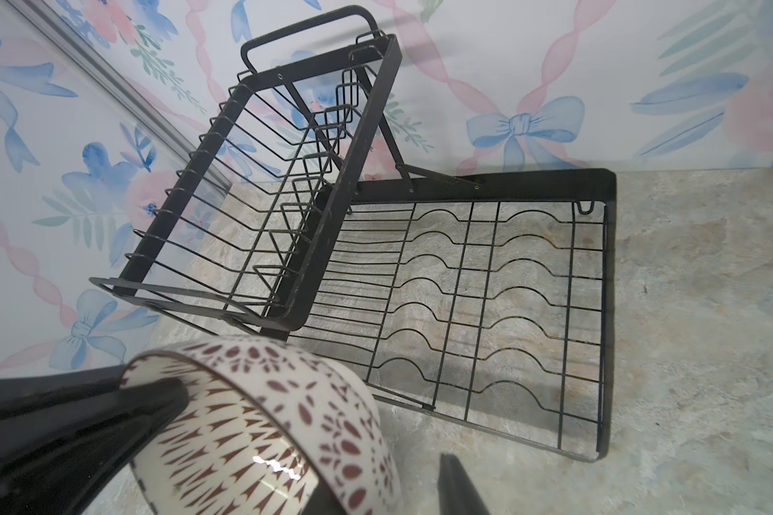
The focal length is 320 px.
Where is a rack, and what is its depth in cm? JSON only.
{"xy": [442, 281], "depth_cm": 45.0}
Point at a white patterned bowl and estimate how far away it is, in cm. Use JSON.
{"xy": [302, 405], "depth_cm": 8.0}
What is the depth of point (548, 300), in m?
0.387
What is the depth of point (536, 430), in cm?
34.0
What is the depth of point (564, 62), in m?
0.347
